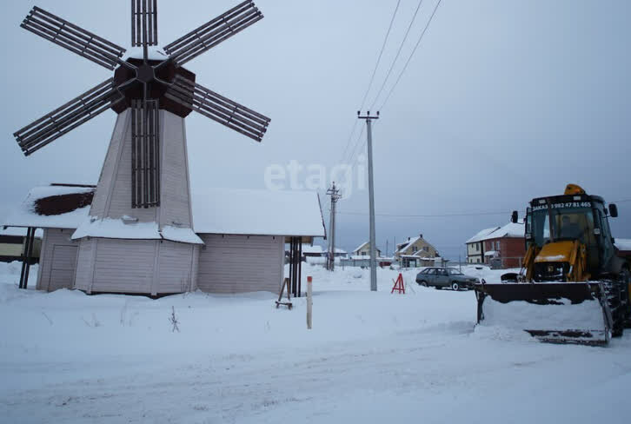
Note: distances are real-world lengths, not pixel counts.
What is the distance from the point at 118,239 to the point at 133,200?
154 centimetres

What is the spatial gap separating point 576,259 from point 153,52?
16159 mm

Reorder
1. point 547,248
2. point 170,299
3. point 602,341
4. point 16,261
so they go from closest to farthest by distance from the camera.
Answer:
point 602,341 < point 547,248 < point 170,299 < point 16,261

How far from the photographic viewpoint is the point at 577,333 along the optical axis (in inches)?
284

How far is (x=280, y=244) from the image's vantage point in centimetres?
1842

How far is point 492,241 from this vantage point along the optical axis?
5475 cm

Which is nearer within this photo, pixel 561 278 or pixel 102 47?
pixel 561 278

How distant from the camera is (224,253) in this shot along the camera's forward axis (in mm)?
18000

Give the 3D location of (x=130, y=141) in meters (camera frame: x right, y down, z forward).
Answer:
(-7.30, -2.80, 15.05)

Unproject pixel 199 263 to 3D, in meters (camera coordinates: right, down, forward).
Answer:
(-5.38, 2.40, 17.66)

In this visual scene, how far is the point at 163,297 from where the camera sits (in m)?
14.2

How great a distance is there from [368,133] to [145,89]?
11.6 m

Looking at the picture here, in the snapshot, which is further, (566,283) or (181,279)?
(181,279)

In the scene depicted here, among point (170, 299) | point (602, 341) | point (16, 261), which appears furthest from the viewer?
point (16, 261)

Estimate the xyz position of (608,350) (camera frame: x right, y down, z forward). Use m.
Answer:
(5.24, 2.48, 6.81)

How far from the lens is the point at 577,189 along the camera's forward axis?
9.84 metres

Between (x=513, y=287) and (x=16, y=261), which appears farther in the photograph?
(x=16, y=261)

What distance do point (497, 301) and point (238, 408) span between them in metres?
6.23

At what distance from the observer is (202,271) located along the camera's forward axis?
1762cm

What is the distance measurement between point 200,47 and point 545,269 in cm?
1491

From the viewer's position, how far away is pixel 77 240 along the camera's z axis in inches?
606

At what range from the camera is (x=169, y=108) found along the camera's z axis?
15.7m

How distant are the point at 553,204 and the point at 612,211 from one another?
137cm
